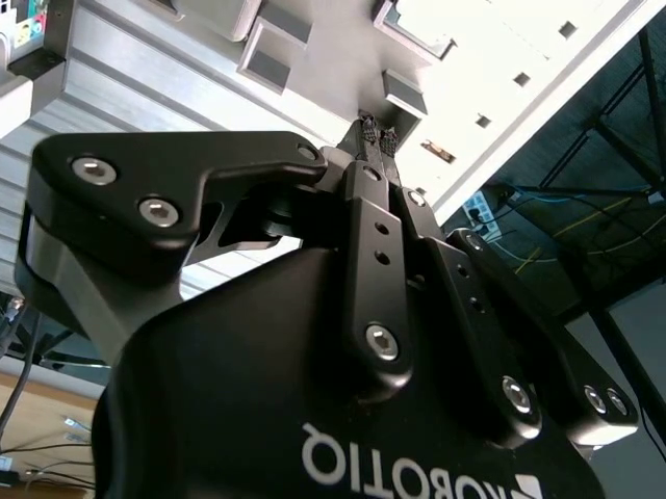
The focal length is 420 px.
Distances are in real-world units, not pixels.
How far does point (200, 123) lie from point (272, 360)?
31.1 centimetres

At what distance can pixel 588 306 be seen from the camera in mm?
1428

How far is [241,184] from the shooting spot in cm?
10.0

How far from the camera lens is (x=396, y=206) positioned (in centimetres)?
13.2

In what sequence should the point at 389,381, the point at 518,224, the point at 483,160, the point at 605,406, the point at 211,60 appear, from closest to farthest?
the point at 389,381, the point at 605,406, the point at 211,60, the point at 483,160, the point at 518,224

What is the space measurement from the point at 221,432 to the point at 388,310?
38mm

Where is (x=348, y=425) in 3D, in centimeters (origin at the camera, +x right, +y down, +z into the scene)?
(0.3, 2.8, 6.5)

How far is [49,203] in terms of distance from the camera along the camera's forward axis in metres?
0.072

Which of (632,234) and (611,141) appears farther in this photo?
(632,234)

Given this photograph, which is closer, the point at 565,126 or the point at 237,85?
the point at 237,85

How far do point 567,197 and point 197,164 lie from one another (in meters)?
1.443

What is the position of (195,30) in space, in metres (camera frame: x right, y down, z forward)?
(-0.096, -0.155, 0.291)

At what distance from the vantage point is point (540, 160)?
4.085 ft

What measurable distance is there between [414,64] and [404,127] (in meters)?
0.044

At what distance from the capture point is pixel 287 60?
0.975 feet

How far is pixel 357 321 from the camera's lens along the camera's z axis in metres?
0.073

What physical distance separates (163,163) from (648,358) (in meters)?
1.417

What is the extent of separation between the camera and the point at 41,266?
0.083m

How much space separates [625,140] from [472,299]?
1419mm

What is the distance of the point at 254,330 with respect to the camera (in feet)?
0.230

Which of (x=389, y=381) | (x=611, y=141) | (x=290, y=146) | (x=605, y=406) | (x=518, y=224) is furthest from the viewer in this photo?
(x=518, y=224)

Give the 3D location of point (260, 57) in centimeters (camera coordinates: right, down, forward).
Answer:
(-4.9, -13.5, 29.0)

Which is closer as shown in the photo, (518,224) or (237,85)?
(237,85)
